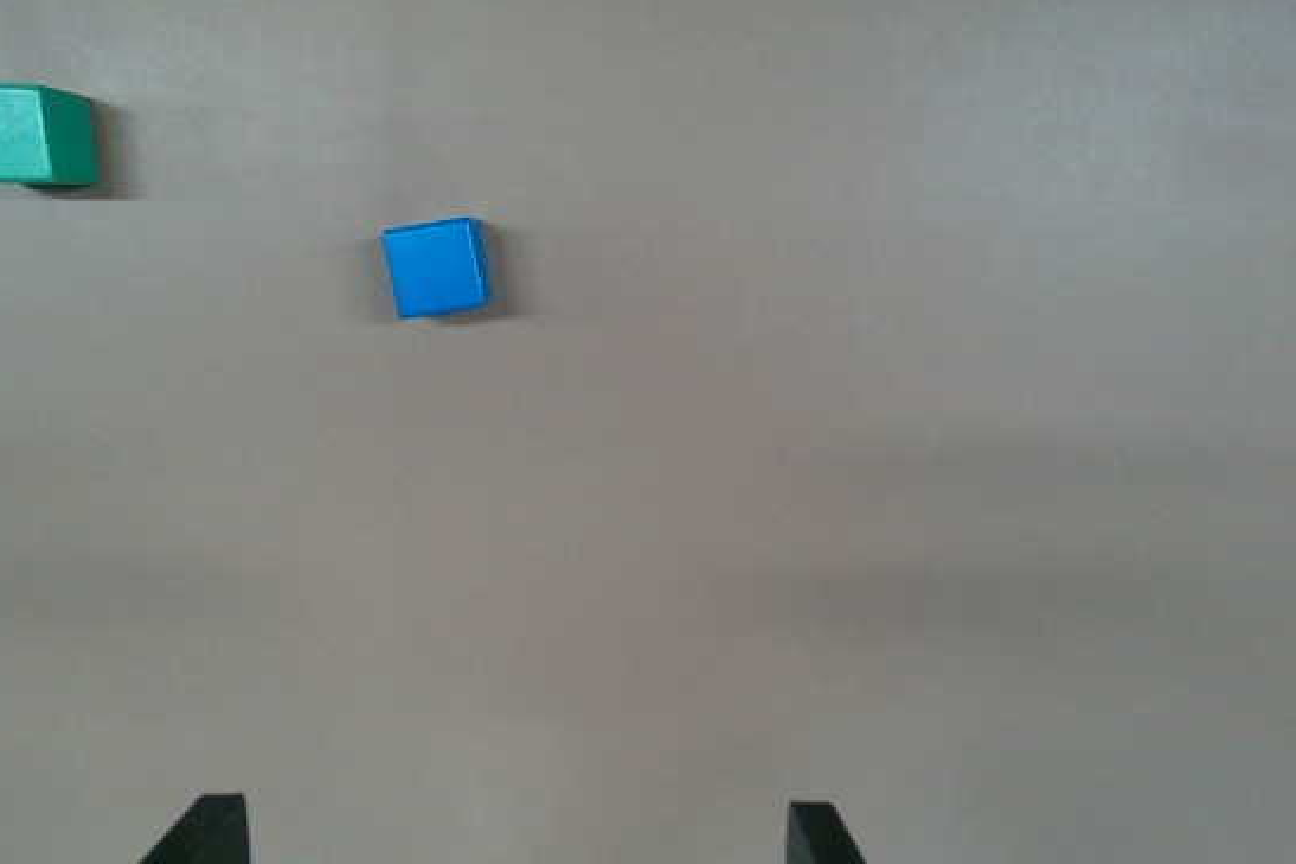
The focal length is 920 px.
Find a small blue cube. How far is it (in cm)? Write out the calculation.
Pixel: (441, 271)
Edges: (390, 276), (488, 260)
Apparent size = √((488 - 390)² + (276 - 260)²) = 99 px
Physical size ≈ 5.6 cm
Distance from the camera = focal length · physical size / apparent size = 920 · 5.6 / 99 = 52.0 cm
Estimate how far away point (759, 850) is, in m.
0.67
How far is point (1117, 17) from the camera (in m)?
0.52
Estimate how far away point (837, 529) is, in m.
0.60
